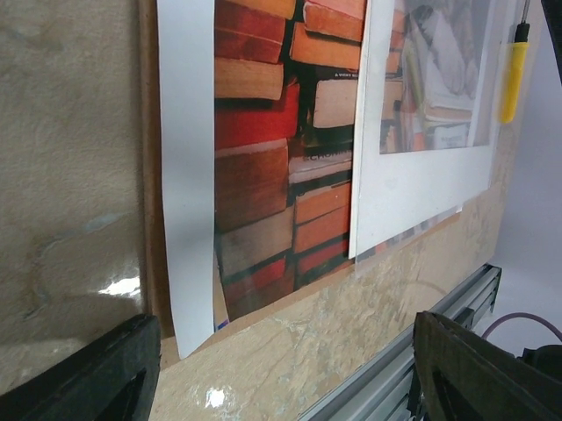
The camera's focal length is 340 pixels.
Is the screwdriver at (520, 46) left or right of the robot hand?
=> Right.
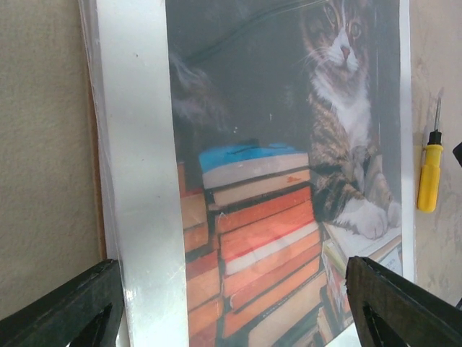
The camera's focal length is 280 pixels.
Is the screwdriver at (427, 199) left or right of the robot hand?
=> Right.
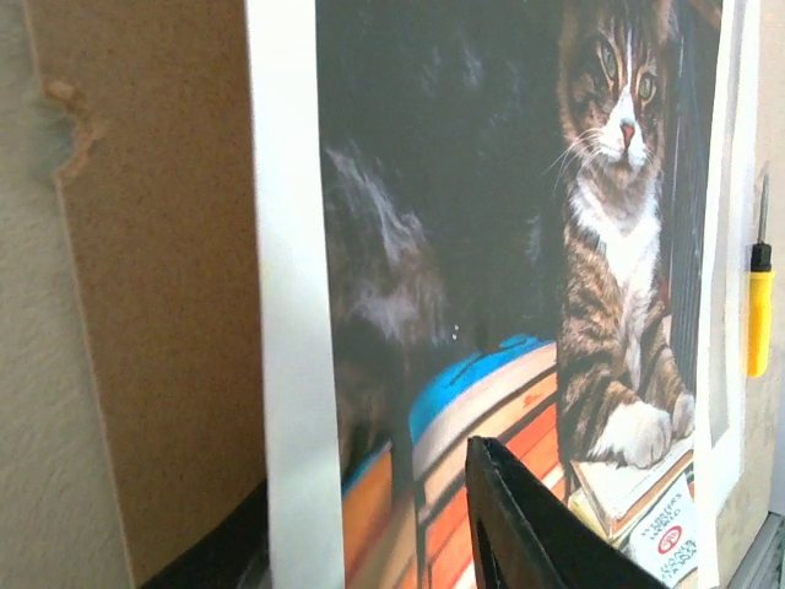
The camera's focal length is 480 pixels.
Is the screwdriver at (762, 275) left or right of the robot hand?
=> Right.
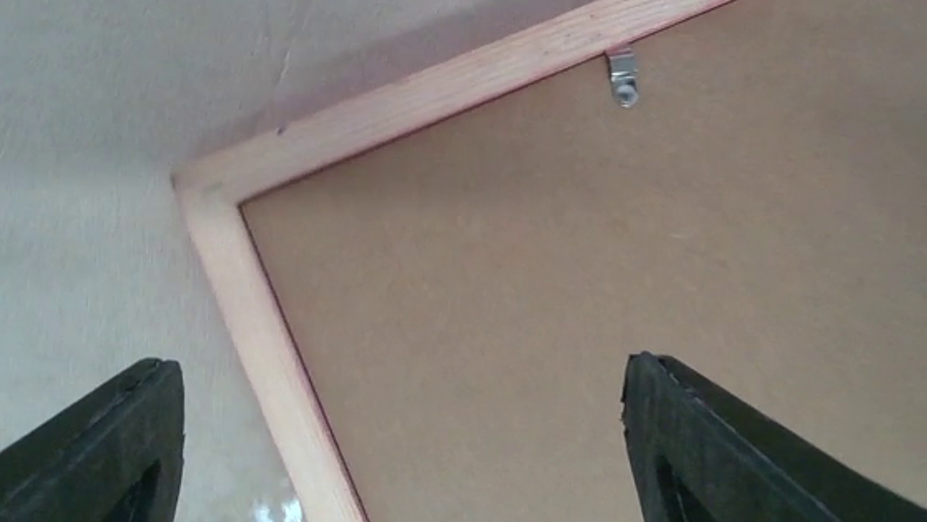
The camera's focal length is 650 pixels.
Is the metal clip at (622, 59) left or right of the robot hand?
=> Right.
